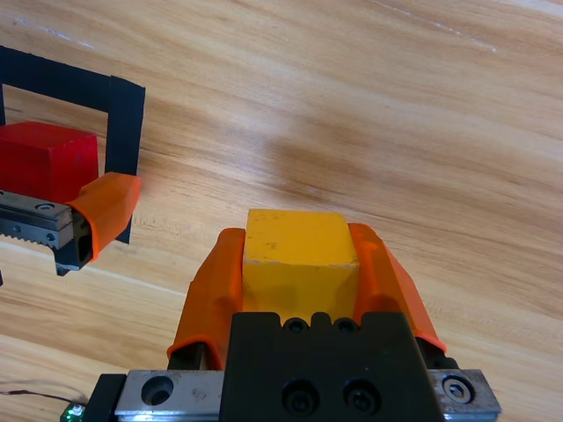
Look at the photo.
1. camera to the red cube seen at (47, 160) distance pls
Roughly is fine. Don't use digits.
seventeen centimetres
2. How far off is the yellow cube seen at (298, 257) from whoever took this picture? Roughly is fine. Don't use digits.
twelve centimetres
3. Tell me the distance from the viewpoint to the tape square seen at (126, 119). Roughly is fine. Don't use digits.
twenty centimetres
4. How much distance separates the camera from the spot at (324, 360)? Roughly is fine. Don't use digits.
seven centimetres
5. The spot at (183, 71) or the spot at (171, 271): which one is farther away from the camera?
the spot at (171, 271)
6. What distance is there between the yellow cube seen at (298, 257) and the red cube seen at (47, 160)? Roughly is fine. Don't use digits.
thirteen centimetres
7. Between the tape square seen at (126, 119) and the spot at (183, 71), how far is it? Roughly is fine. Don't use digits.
four centimetres
